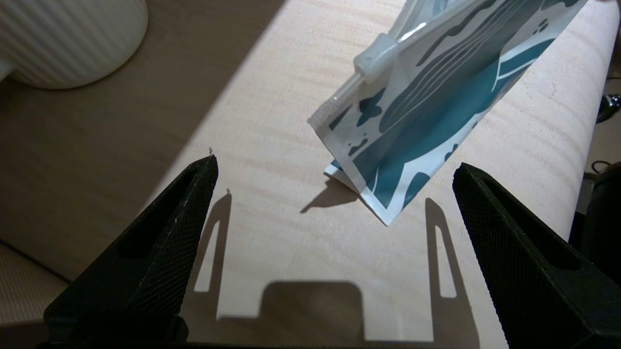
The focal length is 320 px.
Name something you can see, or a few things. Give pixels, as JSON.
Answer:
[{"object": "clear slider", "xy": [376, 60]}]

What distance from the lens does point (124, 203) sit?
15.8 centimetres

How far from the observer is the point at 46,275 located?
145 mm

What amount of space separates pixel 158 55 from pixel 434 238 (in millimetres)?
186

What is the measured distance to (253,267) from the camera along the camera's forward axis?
0.15 meters

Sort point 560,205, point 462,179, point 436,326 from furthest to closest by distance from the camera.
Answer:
1. point 560,205
2. point 436,326
3. point 462,179

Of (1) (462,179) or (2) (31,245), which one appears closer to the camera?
(1) (462,179)

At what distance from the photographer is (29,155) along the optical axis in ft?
0.55

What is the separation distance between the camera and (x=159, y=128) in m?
0.17

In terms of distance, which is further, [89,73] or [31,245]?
[89,73]

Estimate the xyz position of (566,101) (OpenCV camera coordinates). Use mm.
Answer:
(148, -45, 179)

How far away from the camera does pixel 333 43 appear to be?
0.625ft

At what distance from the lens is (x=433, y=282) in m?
0.15

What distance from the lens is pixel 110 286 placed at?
6.5cm

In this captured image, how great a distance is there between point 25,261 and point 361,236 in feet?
0.52

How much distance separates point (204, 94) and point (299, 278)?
114 mm

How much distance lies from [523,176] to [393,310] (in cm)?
9.8

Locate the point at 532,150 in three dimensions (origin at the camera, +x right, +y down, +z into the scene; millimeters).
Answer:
(121, -16, 168)
